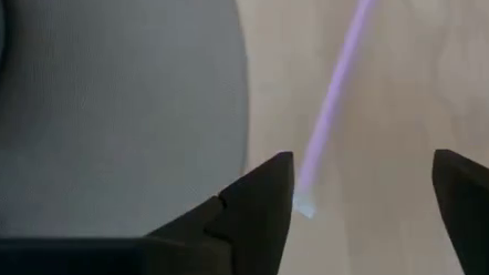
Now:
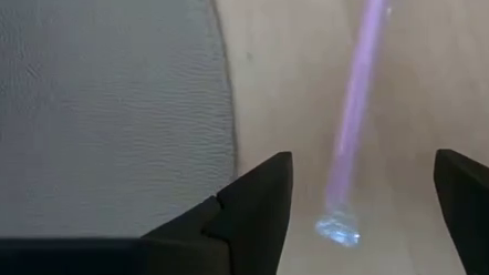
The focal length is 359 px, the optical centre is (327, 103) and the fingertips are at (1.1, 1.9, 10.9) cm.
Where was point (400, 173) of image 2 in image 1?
[351, 167]
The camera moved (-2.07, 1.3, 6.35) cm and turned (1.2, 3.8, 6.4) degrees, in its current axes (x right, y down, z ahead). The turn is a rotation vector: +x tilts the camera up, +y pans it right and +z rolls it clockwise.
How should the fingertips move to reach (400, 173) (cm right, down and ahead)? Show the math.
Match in image 1: (351, 167)
Lens distortion: small
Corrected for the turn = (351, 167) rotated by (-1.2, -3.8, -6.4) degrees = (335, 173)
Parallax in x = 335 - 400 = -65 px
Pixels from centre = 335 - 327 = 8 px
Depth = (focal length * move right - pixels from centre * move ahead) / parallax = (359 * (-2.07) - 8 * 6.35) / (-65) = (-743.13 - 50.8) / (-65) = -793.93 / (-65) = 12.2 cm
Right of the camera = (x - centre x) * depth / focal length = (400 - 327) * 12.2 / 359 = 2.5 cm
Down from the camera = (y - centre y) * depth / focal length = (173 - 103) * 12.2 / 359 = 2.4 cm
From the fingertips = (right, down, depth) - fingertips = (2.5, 2.4, 12.2) - (1.1, 1.9, 10.9) = (1.4, 0.5, 1.3) cm
Is that point where the fingertips would close? maybe
